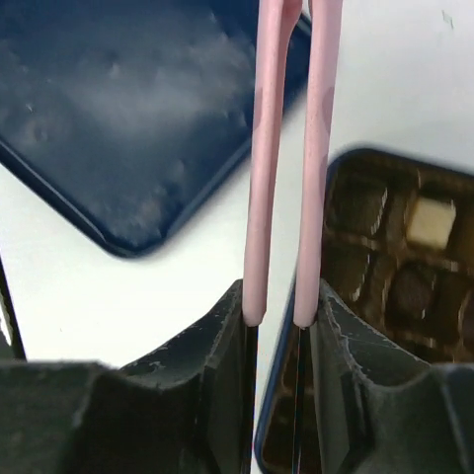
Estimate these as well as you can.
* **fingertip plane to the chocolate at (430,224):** 7 cm
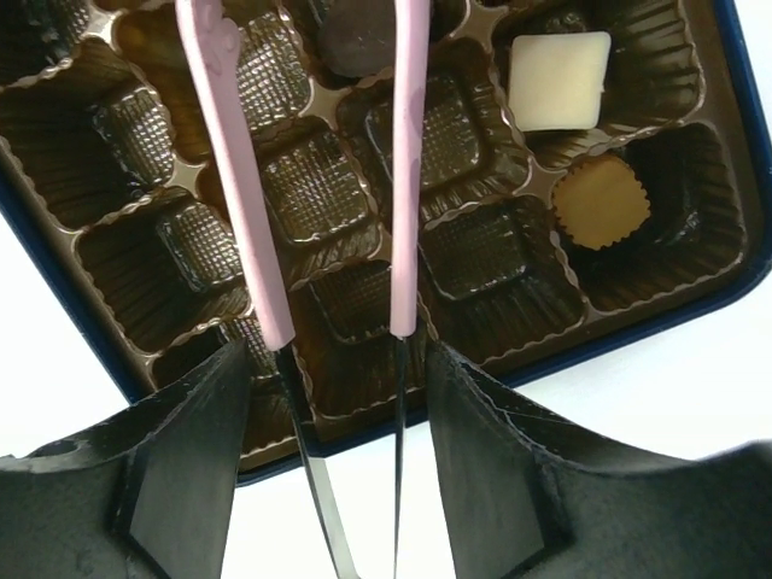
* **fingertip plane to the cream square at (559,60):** 7 cm
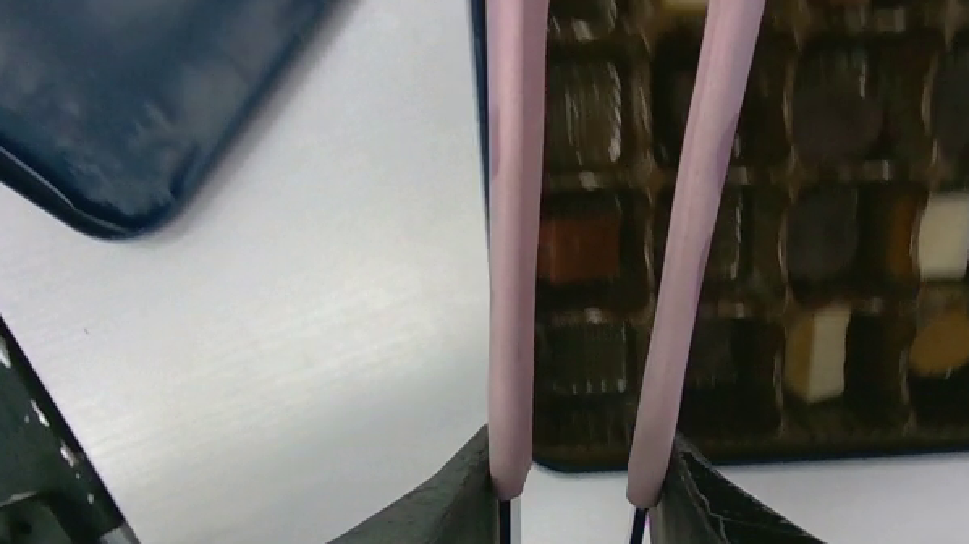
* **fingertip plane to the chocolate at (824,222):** 10 cm
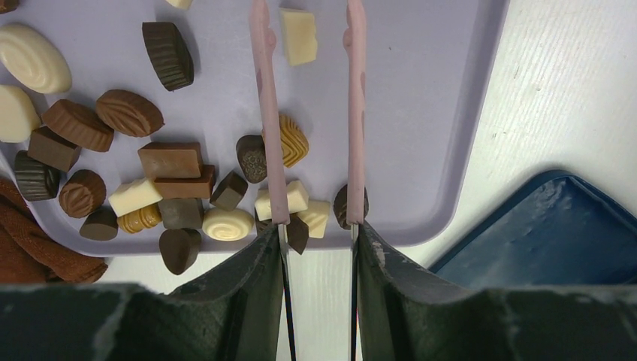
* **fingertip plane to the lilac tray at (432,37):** 11 cm
